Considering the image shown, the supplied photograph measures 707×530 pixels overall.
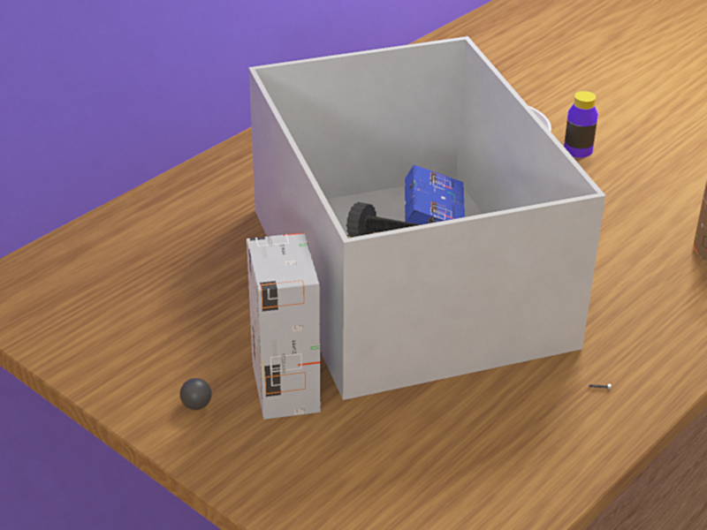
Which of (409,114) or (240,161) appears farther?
(240,161)

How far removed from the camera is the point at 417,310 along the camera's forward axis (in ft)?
4.649

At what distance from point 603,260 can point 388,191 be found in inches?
12.52

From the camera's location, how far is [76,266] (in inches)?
65.32

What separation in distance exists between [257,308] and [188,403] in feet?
0.500

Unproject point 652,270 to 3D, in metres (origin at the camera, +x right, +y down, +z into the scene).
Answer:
(0.387, 0.007, 1.664)

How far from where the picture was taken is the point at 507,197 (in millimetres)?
1661

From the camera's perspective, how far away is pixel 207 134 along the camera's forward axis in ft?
6.163

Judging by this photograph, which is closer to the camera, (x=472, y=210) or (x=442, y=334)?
(x=442, y=334)

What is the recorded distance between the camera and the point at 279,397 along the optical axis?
4.652 ft

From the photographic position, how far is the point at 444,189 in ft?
5.419

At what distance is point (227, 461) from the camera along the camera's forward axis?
1381 mm

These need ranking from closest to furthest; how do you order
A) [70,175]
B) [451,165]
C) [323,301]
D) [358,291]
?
1. [358,291]
2. [323,301]
3. [70,175]
4. [451,165]

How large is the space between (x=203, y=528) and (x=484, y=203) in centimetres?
90.9

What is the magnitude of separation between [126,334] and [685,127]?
3.038 ft

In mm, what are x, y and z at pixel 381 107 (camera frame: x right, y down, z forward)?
(37, -212, 1725)

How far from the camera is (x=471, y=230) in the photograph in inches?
54.12

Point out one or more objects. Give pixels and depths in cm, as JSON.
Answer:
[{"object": "ball", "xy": [195, 394], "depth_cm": 142.2}]
